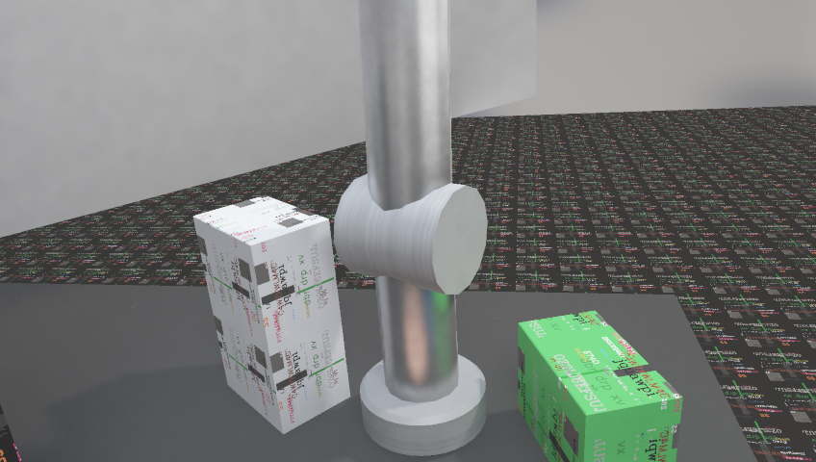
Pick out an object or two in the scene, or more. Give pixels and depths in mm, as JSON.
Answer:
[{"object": "box", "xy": [594, 394], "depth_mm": 377}]

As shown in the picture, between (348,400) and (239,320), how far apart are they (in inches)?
4.55

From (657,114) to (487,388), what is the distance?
14.697ft

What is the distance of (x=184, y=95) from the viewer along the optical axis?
133.01 inches

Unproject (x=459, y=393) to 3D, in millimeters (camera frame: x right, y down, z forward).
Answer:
(39, 121, 459)

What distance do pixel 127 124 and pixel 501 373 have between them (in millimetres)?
3159

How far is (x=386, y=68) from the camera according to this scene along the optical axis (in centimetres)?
37.4

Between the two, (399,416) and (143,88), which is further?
(143,88)

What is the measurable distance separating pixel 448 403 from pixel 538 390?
6.5 cm

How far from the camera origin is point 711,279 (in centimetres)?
202.8

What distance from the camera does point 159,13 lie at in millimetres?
3195

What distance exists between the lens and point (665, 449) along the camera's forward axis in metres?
0.382

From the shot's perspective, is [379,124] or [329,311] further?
[329,311]

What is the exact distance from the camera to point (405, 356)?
1.444 ft

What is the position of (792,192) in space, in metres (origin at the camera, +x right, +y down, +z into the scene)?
(1.730, -0.175, 2.761)

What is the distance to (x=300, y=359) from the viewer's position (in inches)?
18.74

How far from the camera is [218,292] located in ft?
1.633

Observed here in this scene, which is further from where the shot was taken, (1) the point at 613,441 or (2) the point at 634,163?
(2) the point at 634,163
